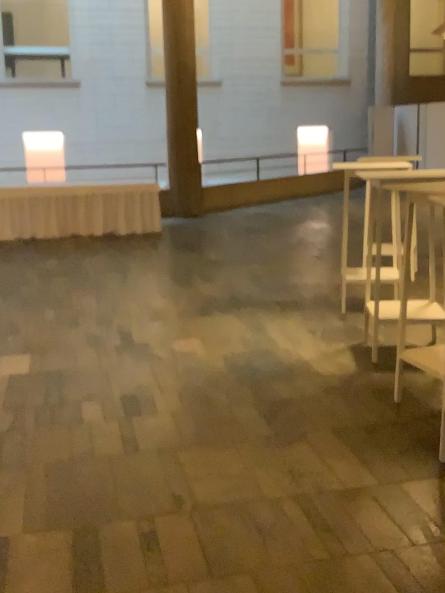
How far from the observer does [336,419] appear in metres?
3.84

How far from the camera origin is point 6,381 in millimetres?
4490

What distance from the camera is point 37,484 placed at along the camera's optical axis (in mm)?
3230

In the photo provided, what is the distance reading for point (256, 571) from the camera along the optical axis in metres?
2.59

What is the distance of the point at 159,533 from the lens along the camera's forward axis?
2828 millimetres

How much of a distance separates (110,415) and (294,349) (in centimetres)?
148

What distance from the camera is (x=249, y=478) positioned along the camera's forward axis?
3241 millimetres

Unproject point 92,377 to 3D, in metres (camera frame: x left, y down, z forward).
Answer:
(0.78, 0.48, 4.55)

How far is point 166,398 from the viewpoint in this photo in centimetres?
420

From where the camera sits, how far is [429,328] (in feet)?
12.9

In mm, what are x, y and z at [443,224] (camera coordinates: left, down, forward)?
(-976, -316, 3268)

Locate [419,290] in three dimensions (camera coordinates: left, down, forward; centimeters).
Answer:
(-106, -3, 402)

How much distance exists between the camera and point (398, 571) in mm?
2568

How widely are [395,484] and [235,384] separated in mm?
1420
